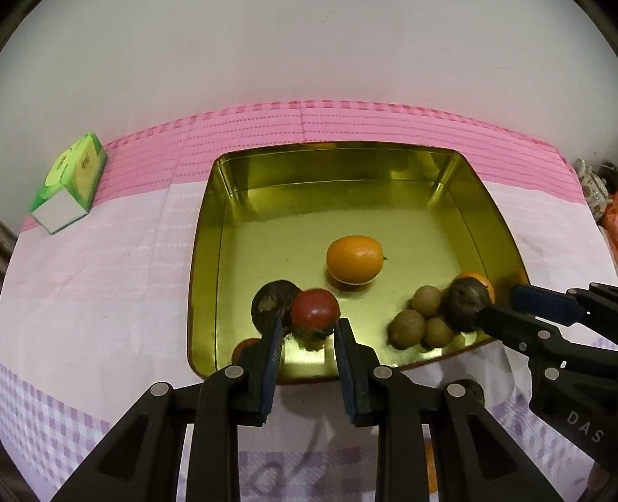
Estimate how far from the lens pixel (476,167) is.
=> Approximately 26.6 cm.
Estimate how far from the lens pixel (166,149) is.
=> Approximately 28.0 cm.
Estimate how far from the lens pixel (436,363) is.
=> Approximately 15.3 cm.
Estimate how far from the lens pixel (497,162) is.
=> Approximately 27.6 cm.
